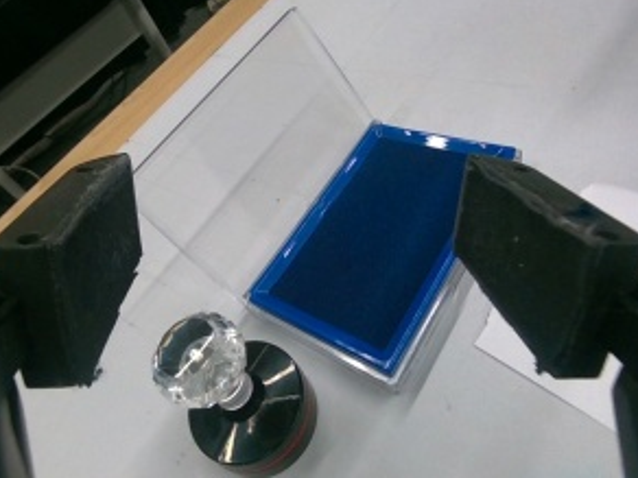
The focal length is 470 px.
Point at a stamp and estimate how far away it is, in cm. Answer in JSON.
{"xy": [232, 389], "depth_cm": 16.8}
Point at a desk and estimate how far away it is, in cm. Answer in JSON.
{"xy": [575, 53], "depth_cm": 28.7}
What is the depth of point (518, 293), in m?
0.090
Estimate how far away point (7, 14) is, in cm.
147.0
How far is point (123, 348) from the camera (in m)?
0.268
